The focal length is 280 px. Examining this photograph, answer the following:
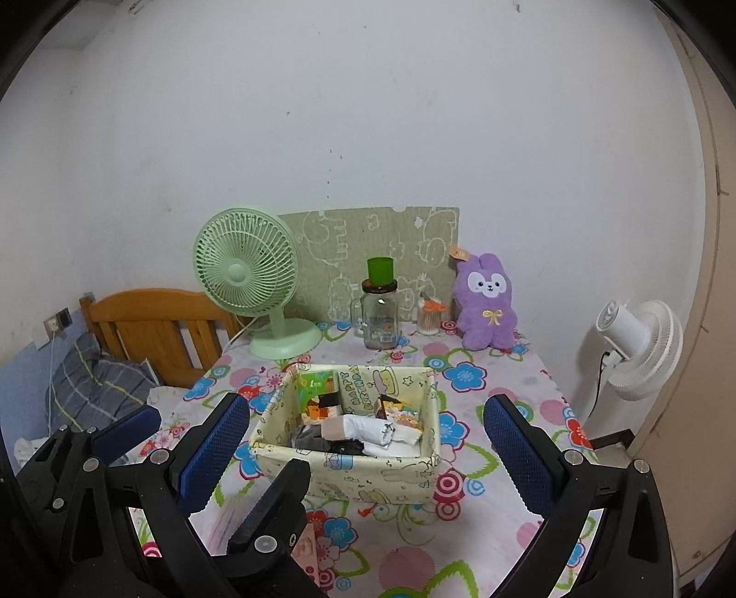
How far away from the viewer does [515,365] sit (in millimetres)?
496

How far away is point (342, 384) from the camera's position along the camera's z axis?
0.38 m

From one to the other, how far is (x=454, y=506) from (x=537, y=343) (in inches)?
23.84

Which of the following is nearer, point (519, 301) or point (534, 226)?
point (534, 226)

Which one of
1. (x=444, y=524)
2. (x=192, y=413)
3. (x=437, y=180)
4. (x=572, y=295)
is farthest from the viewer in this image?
(x=572, y=295)

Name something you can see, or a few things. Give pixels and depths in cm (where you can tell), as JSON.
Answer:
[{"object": "white floor fan", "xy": [644, 349]}, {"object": "purple plush rabbit", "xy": [487, 299], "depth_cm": 55.0}, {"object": "pale yellow fabric box", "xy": [368, 474], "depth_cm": 24.5}]

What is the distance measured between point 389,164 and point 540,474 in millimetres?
632

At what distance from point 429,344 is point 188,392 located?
1.691ft

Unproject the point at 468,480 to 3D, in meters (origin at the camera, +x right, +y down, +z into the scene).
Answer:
(0.127, 0.205, 0.292)

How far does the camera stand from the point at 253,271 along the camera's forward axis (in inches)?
17.99

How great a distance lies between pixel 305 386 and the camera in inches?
13.88

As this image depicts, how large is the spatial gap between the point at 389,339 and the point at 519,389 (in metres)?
0.28

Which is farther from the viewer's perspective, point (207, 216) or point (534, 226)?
point (207, 216)

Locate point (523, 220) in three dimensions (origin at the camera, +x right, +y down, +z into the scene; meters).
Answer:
(0.378, -0.227, 0.578)

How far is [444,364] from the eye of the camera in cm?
52.7

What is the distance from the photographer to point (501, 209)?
57.7 cm

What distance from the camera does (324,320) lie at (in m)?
0.74

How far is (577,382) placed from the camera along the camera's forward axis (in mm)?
747
